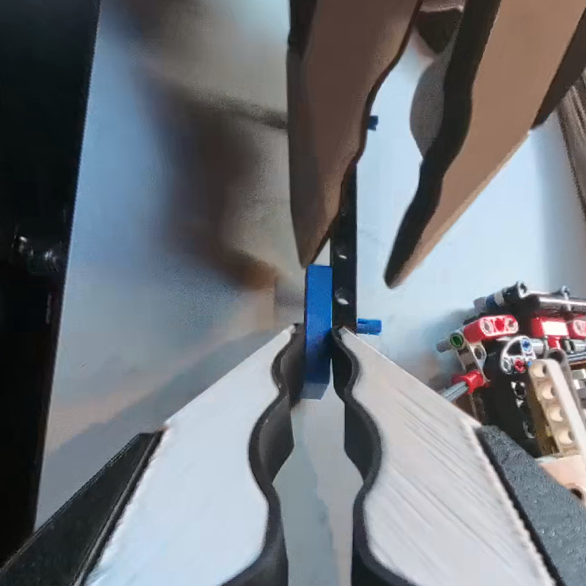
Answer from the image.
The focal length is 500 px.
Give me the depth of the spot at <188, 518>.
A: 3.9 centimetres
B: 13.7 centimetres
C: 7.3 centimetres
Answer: C
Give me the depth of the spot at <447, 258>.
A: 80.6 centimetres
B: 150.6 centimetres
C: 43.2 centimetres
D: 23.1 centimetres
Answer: D
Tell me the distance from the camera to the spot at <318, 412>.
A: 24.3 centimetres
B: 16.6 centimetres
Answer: B
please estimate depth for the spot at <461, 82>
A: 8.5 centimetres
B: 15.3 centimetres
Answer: B
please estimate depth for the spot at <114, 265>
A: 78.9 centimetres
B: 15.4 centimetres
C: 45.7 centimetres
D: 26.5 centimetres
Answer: B
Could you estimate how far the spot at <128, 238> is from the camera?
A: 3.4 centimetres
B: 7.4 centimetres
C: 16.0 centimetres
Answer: C
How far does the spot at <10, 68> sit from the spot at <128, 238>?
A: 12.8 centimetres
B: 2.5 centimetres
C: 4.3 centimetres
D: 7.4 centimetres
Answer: A
